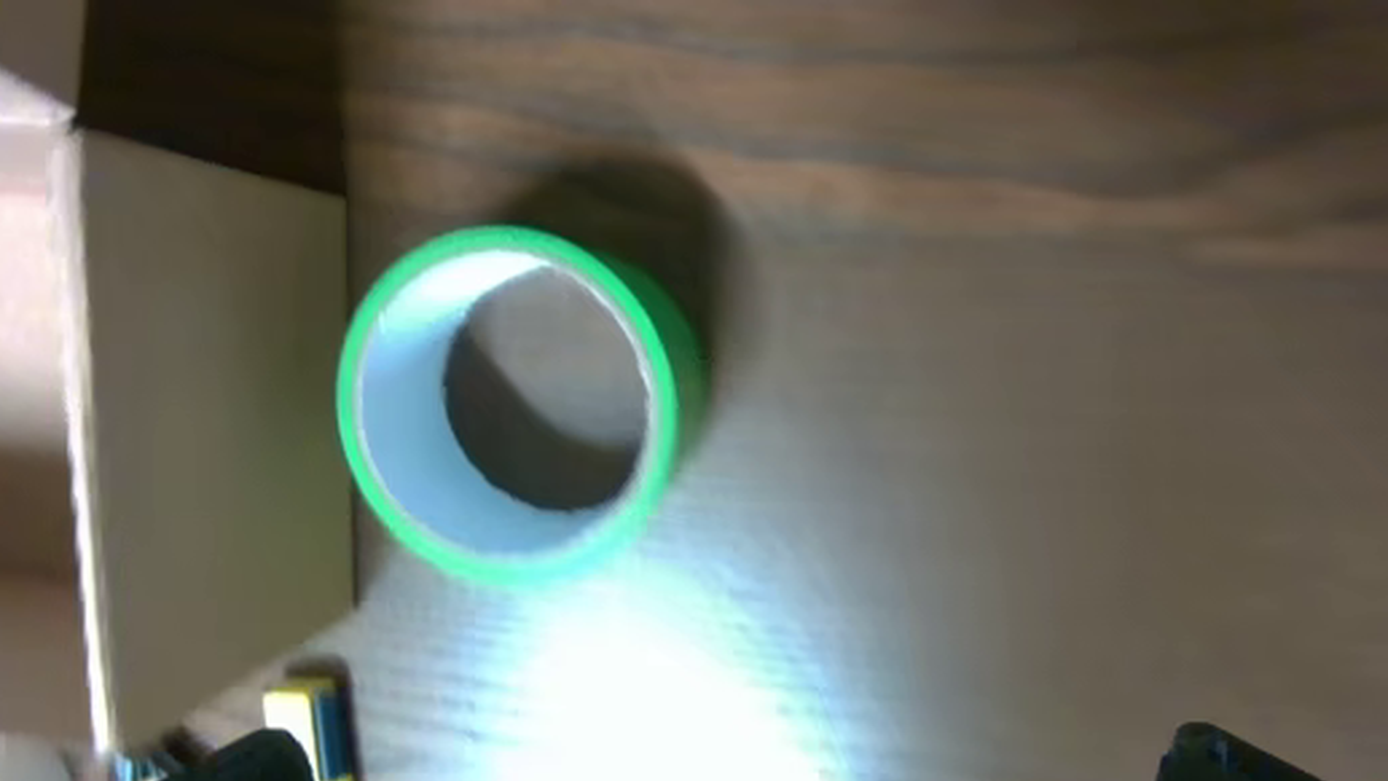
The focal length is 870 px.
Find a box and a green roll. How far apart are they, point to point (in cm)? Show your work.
Box: pixel (116, 487), depth ≈ 18.5 cm
Green roll: pixel (503, 540), depth ≈ 24.4 cm
Gap in the image plane ≈ 7.0 cm
Depth gap = 24.4 - 18.5 = 5.9 cm
Straight-line distance = sqrt(gap in the image plane^2 + depth gap^2) = sqrt(7.0^2 + 5.9^2) = 9.2 cm
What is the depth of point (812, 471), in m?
0.262
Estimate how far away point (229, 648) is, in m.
0.225
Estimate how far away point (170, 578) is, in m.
0.202
